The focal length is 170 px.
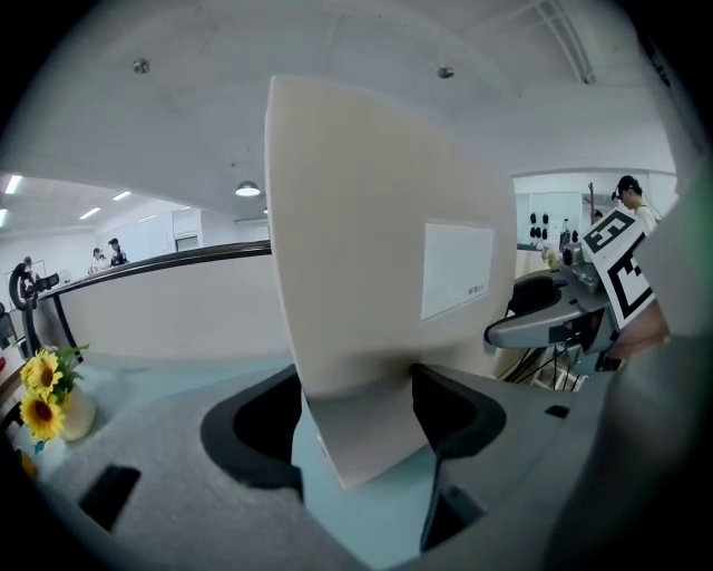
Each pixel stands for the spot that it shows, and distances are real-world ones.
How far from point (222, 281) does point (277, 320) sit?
15.1cm

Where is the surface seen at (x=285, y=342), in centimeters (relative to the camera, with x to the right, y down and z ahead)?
(-16.9, 15.0, 37.6)

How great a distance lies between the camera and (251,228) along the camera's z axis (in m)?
6.216

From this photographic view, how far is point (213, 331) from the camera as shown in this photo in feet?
1.031

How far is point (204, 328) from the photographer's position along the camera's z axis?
0.306 metres

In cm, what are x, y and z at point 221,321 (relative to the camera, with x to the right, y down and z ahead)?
(-30.6, 9.3, 31.7)

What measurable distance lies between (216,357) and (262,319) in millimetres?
170

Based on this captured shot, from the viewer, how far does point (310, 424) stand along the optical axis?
0.688 feet

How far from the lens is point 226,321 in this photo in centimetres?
32.1

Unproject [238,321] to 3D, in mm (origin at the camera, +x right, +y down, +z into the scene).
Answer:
(-265, 93, 331)

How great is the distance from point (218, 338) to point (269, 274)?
0.674 ft

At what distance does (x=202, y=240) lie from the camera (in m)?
3.739

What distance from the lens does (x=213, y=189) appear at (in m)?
3.360

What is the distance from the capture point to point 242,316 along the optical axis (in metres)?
0.332

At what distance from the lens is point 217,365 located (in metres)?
0.309
